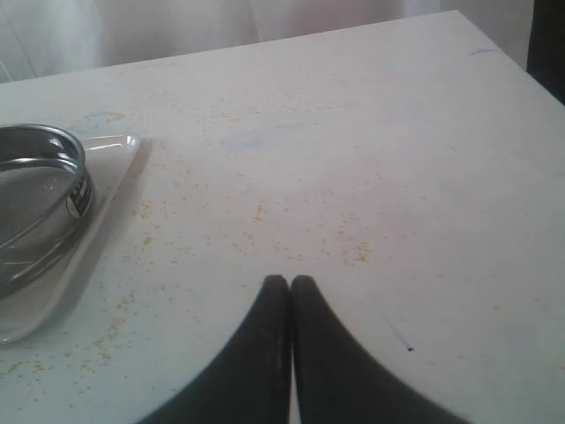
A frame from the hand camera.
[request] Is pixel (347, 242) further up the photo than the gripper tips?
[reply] yes
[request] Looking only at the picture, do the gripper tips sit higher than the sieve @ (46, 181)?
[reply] no
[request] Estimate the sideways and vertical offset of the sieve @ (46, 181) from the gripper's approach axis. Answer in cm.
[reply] left by 23.4 cm and down by 6.8 cm
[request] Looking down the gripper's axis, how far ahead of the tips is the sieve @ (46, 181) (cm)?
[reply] 32.0 cm
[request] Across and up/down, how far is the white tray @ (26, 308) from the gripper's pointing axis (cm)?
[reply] left by 18.8 cm and down by 11.9 cm
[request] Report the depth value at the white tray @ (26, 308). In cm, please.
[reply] 32.6 cm
